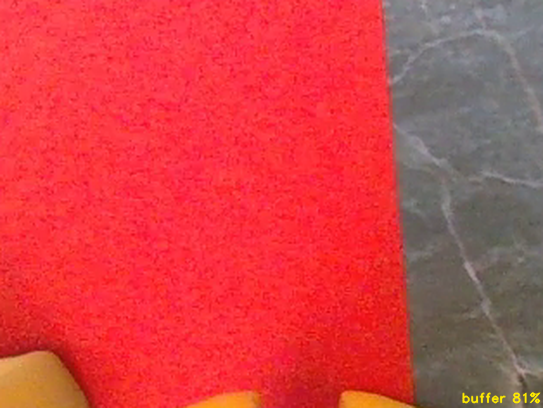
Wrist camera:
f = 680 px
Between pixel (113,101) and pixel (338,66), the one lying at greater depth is pixel (113,101).
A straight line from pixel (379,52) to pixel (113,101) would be 0.04 metres long.
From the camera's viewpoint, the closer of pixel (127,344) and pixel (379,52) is pixel (379,52).
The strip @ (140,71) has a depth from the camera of 0.10 metres.
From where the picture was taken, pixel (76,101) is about 0.11 metres away.
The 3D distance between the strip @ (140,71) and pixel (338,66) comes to 0.03 metres.
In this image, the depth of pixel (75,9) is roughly 0.10 metres.
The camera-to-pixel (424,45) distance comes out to 0.07 metres.
